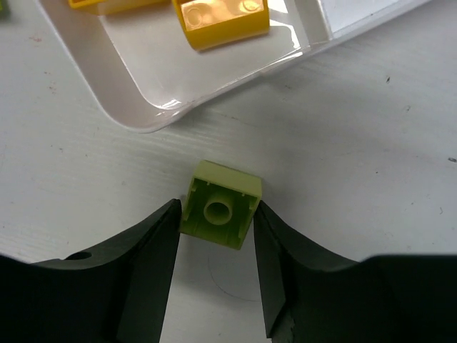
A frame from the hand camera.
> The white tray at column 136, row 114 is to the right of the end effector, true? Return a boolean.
False
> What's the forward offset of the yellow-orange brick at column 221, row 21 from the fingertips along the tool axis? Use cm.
2.4 centimetres.
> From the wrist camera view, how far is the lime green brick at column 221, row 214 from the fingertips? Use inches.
0.5 inches.
